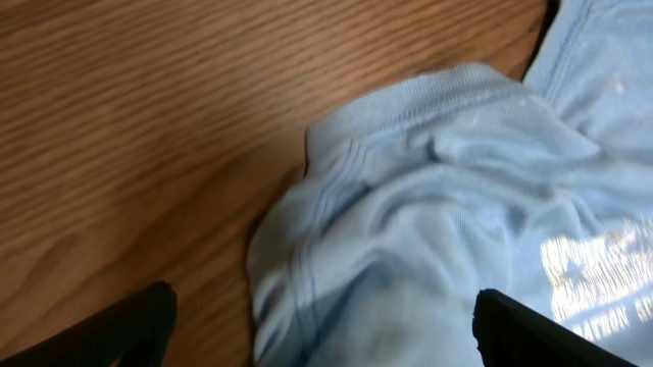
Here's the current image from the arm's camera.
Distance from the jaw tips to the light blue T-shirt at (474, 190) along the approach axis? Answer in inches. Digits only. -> 3
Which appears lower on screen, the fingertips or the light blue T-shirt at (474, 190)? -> the fingertips
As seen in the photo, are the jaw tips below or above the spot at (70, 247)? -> below
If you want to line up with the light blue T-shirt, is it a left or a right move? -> right
